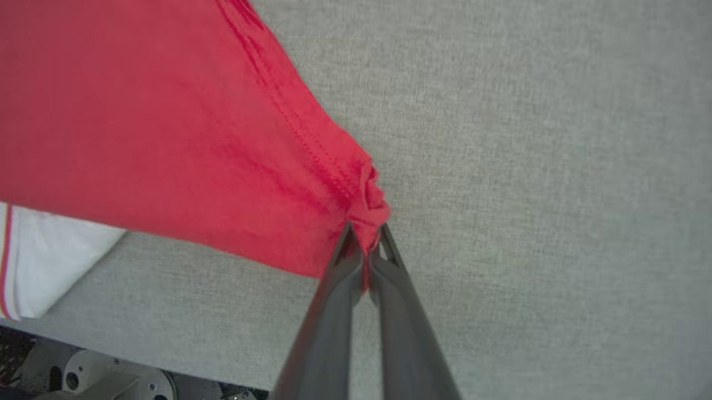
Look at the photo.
**At what distance from the camera does the garment located at (x=138, y=123) appear (m)? Digits only.**
0.133

**distance camera the surface at (x=597, y=140)
(Unit: m) Digits only.**
0.131

**What's the 3D distance the cushion located at (x=528, y=166) to the garment located at (x=138, y=123) (m)? Digits only.**
0.194

**What's the as-the-crow-flies distance from the surface at (x=372, y=43) to the surface at (x=55, y=91) (m)? Digits only.**
0.166

